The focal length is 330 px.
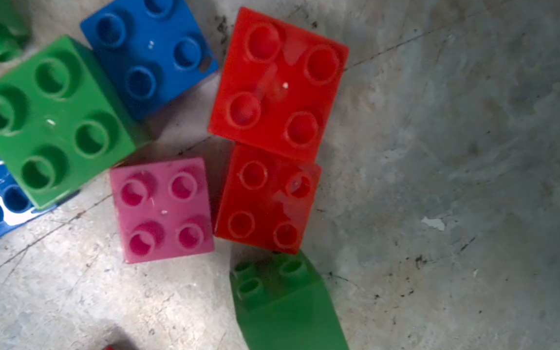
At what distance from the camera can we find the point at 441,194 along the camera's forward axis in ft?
0.505

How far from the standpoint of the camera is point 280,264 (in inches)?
4.78

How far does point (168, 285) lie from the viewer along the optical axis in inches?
5.07

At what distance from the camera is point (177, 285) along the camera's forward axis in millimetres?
130

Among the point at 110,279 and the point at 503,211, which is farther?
the point at 503,211

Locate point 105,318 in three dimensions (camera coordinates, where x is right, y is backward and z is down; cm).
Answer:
(-7.2, -12.3, 5.5)

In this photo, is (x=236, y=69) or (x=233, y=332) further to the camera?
(x=233, y=332)

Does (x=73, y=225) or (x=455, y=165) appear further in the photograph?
(x=455, y=165)

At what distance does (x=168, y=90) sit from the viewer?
10.1cm

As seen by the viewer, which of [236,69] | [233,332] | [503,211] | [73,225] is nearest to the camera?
[236,69]

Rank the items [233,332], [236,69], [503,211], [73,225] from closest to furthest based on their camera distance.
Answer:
[236,69] → [73,225] → [233,332] → [503,211]

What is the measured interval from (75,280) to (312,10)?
0.133 meters

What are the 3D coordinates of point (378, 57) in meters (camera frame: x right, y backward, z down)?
(0.036, -0.137, -0.042)

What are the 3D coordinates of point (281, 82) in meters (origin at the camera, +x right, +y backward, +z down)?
(0.000, -0.091, -0.023)

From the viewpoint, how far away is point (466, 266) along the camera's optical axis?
163mm

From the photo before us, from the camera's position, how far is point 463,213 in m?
0.158

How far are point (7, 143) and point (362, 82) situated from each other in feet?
0.398

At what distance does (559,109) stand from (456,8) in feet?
0.209

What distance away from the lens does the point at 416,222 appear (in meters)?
0.153

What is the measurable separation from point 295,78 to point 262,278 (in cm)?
6.7

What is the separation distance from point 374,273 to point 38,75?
5.58 inches

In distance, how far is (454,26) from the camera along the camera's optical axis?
14.3 centimetres
